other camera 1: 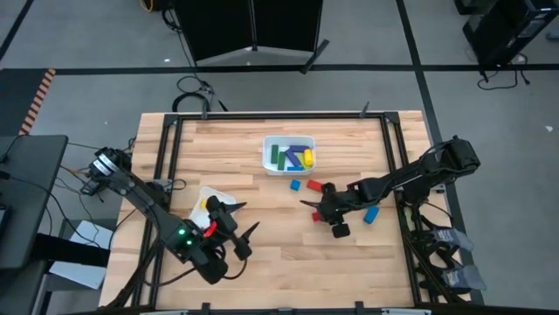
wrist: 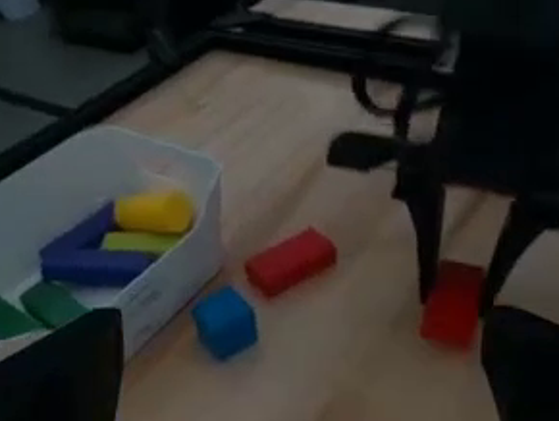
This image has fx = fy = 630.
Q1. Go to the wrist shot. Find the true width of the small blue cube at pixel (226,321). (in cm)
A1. Just about 4.1 cm.

